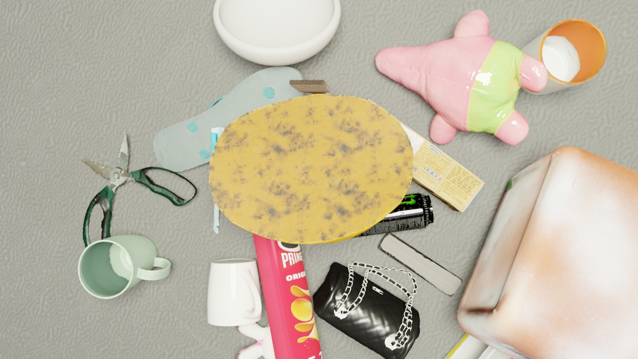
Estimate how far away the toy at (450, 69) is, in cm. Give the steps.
Edge pixels: (377, 70), (547, 70)
True span ≈ 23.7 cm
Span in the image = 547 - 377 = 170 px
Focal length ≈ 460 px
Distance = focal length * true span / span in the image = 460 * 23.7 / 170 = 64.1 cm
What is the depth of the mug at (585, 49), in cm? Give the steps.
Edge pixels: (525, 52), (600, 30)
True span ≈ 10.7 cm
Span in the image = sqrt((600 - 525)^2 + (52 - 30)^2) = 78 px
Distance = focal length * true span / span in the image = 460 * 10.7 / 78 = 63.1 cm
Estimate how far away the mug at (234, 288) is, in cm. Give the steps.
Edge pixels: (234, 258), (234, 326)
True span ≈ 10.0 cm
Span in the image = 326 - 258 = 68 px
Distance = focal length * true span / span in the image = 460 * 10.0 / 68 = 67.6 cm
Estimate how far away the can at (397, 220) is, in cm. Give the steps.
Edge pixels: (360, 233), (430, 223)
True span ≈ 10.4 cm
Span in the image = sqrt((430 - 360)^2 + (233 - 223)^2) = 71 px
Distance = focal length * true span / span in the image = 460 * 10.4 / 71 = 67.4 cm
